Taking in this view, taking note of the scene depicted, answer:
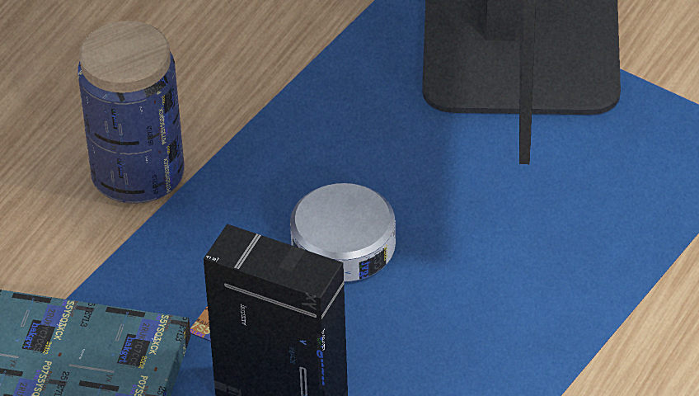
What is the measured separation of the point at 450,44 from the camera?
7.944 feet

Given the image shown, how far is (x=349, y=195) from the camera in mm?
2263

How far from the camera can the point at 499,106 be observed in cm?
236.8

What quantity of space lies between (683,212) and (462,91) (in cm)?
22.6

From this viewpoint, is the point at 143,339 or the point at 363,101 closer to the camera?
the point at 143,339

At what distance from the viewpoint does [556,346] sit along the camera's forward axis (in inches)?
86.32

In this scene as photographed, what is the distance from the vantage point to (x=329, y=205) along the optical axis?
2255 mm

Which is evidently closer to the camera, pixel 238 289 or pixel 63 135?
pixel 238 289

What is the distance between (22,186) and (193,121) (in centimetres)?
15.9

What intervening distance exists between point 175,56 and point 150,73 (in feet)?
0.73

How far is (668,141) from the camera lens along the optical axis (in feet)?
7.70

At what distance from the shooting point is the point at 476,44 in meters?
2.42

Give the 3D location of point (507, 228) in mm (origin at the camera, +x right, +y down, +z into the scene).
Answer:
(130, 25, 2282)

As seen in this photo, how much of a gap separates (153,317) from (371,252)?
18.2cm

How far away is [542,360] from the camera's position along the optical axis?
7.162 ft

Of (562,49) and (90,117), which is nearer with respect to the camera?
(90,117)

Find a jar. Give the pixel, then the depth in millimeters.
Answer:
[131, 112], 2228 millimeters

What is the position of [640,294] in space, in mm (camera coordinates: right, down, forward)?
(233, 78, 2228)
